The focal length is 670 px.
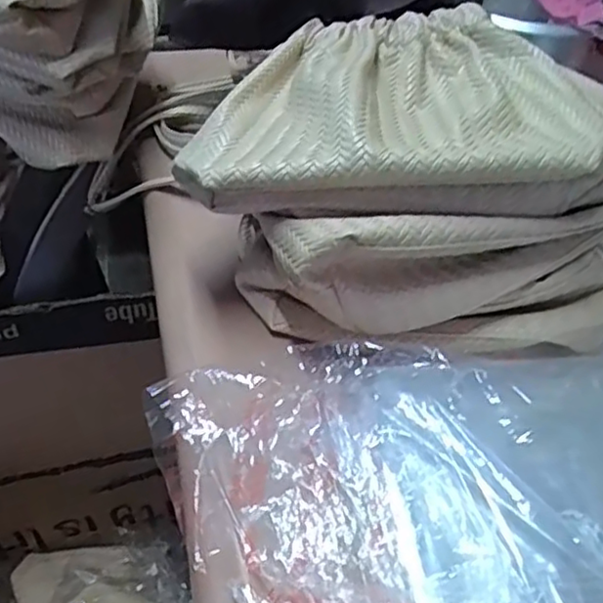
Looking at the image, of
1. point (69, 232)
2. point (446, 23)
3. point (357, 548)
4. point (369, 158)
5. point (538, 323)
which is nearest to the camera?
point (357, 548)

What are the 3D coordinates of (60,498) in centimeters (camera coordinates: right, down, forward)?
(-35.0, 28.7, 96.6)

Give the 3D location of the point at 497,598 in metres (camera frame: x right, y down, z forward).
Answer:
(0.101, 0.153, 0.337)

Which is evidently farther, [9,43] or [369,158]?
[9,43]

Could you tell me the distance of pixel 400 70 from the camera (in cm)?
54.6

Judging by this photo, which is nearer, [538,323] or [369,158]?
[369,158]

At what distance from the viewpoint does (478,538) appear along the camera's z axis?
0.361 m

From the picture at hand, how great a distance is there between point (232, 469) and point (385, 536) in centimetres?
10.3

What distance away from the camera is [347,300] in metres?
0.458

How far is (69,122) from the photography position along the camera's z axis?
69.1 cm

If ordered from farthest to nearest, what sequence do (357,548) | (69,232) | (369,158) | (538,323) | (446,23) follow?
(69,232) > (446,23) > (538,323) > (369,158) > (357,548)

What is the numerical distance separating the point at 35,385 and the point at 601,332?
2.106ft

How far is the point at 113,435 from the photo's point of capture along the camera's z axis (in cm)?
89.5

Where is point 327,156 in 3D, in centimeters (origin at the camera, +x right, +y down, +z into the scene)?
(1.8, -9.5, 44.2)

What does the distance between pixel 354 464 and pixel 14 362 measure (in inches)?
20.69

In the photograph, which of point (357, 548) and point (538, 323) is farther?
point (538, 323)

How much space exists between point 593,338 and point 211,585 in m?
0.326

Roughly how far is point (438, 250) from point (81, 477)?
0.702m

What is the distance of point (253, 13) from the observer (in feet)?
2.054

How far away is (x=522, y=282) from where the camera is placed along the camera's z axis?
0.488m

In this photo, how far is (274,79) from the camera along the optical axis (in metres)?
0.548

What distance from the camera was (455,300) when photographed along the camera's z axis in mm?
477

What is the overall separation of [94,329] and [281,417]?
1.281 feet
